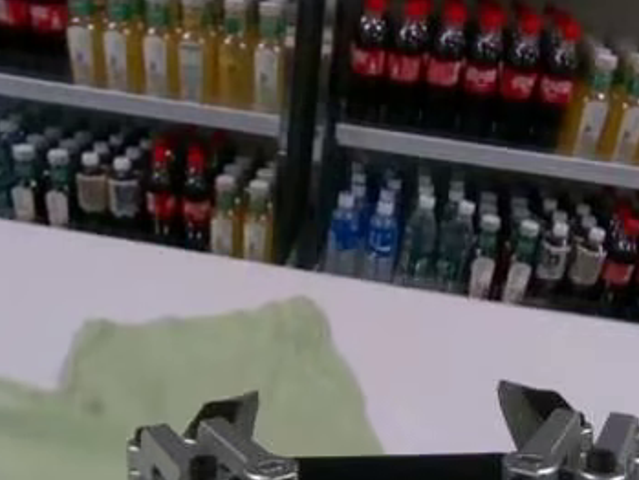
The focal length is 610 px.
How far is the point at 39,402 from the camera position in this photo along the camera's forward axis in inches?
14.02

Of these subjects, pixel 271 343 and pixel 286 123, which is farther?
pixel 286 123

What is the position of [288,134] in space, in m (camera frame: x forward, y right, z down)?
(1.115, -0.053, -0.188)

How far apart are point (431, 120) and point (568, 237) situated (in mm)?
375

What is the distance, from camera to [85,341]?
40.8 centimetres

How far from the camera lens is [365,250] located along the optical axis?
1280 millimetres

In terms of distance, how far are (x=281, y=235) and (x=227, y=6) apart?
440 mm

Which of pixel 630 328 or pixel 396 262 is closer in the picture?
pixel 630 328

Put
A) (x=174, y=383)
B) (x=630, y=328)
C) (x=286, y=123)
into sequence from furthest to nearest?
(x=286, y=123) → (x=630, y=328) → (x=174, y=383)

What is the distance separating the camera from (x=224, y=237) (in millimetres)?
1319

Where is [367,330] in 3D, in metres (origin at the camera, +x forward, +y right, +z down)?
(0.447, 0.036, 0.067)

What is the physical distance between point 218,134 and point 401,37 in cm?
49.8

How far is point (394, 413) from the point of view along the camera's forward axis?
36.9 cm

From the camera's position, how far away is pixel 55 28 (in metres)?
1.219

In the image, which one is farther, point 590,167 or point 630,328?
point 590,167

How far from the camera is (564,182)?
1377 mm

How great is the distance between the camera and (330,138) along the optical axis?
115.2cm

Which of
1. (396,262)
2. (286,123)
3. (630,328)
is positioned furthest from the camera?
(396,262)

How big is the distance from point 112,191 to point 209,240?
22.3 cm

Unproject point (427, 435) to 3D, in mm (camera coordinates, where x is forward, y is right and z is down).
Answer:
(355, 65, 117)

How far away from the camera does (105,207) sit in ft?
4.415

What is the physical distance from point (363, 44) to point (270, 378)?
0.873 metres

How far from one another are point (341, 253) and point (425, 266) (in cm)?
18.0
